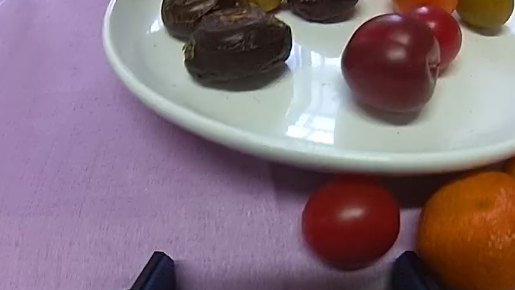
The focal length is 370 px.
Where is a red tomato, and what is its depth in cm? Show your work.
Pixel: (349, 218)
Edge pixels: (317, 255), (384, 188)
Size in pixels = sqrt((384 - 317)^2 + (255 - 188)^2) = 95 px
Actual size ≈ 2.9 cm
Depth = focal length * actual size / size in pixels = 370 * 2.9 / 95 = 11.3 cm
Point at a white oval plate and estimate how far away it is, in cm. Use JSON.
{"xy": [513, 84], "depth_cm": 15.9}
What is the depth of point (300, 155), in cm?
10.3
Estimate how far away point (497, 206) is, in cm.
9.5
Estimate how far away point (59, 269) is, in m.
0.120
